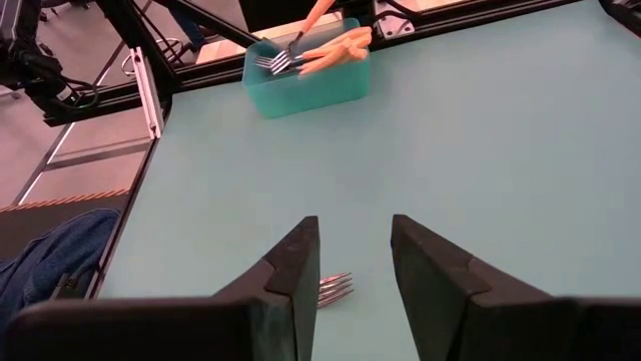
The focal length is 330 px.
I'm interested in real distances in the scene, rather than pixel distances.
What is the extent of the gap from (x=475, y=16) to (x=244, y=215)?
1.626 ft

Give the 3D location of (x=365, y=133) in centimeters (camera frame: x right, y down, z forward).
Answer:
(6.2, -6.4, 44.2)

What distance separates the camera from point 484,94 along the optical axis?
43.7 centimetres

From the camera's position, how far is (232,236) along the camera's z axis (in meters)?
0.39

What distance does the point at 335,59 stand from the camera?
436 mm

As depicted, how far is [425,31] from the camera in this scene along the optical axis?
540 mm

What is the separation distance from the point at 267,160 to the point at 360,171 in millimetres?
132

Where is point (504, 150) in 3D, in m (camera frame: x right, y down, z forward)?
(0.215, -0.035, 0.375)

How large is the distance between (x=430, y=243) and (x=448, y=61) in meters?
0.49

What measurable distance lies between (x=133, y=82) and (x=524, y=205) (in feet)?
2.24

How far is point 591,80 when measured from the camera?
0.41 m

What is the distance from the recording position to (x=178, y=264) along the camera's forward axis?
1.237ft

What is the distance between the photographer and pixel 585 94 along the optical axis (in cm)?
39.9

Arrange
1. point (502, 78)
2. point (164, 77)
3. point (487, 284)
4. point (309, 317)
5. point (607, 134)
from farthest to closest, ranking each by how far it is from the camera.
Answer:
point (164, 77) > point (502, 78) > point (607, 134) > point (309, 317) > point (487, 284)

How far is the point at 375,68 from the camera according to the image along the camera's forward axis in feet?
1.73

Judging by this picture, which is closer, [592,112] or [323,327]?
[323,327]

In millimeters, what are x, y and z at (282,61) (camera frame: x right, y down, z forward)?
(-60, -197, 537)

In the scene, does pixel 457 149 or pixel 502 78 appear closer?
pixel 457 149

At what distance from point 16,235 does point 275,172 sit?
162.4cm

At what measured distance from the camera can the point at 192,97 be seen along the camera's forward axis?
59.8cm

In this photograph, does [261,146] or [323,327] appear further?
[261,146]

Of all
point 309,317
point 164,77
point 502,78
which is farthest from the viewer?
point 164,77

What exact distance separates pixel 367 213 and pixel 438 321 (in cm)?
29.4
